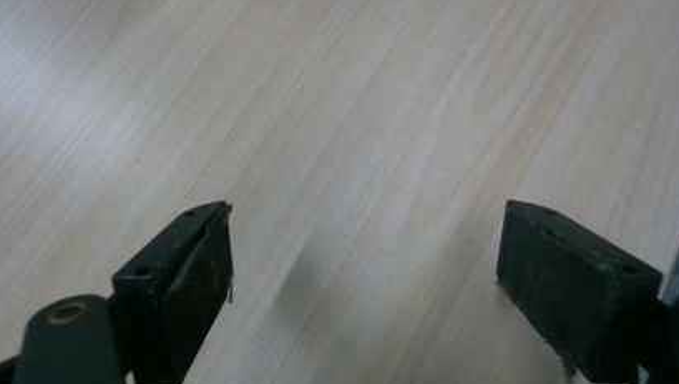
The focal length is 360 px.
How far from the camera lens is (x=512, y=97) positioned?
0.127m

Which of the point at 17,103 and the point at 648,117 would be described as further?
the point at 17,103

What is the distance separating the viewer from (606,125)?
0.117 meters

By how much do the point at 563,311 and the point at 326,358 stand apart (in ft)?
0.225

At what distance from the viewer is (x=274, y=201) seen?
133mm

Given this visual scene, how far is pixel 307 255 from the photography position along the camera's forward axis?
123 millimetres

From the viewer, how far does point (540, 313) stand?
76mm

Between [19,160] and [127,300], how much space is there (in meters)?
0.164

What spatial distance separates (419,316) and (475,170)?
51 millimetres

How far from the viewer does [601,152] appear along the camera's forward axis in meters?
0.114

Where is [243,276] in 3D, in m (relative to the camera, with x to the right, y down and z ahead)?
(-0.034, 0.030, 0.126)

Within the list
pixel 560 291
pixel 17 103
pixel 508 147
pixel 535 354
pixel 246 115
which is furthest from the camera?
pixel 17 103

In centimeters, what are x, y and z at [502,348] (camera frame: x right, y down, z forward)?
(4.6, 4.4, 10.1)

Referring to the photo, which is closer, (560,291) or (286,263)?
(560,291)

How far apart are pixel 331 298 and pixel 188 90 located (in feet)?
0.374

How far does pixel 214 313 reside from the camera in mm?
86

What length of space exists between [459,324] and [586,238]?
4.9 cm

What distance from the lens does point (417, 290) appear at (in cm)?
11.2

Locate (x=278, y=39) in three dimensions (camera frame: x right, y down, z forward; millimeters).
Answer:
(-28, -69, 162)

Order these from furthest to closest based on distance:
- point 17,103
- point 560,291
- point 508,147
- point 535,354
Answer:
point 17,103 > point 508,147 > point 535,354 > point 560,291

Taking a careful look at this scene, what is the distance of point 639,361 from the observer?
60 millimetres

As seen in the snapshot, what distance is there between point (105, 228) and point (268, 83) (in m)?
0.090

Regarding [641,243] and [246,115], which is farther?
[246,115]
